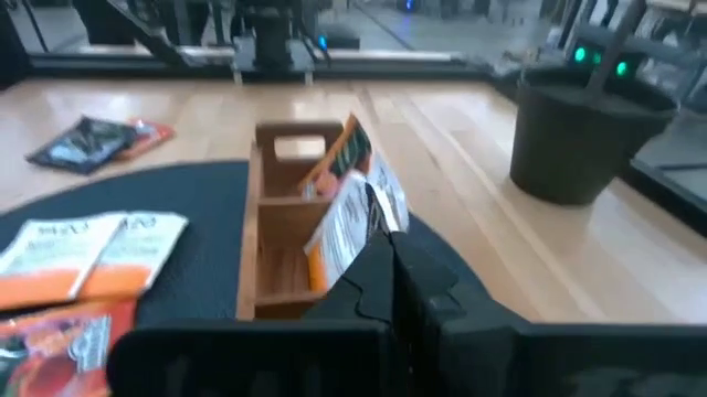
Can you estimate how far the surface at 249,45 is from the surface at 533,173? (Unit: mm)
That's roughly 486 mm.

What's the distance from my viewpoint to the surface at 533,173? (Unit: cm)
Approximately 32.9 cm.

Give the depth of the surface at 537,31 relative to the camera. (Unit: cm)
Around 438.5 cm.

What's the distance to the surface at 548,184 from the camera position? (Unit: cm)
The depth is 32.2 cm.

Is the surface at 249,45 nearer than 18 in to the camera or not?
No

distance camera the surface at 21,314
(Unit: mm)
Somewhere near 200 mm.

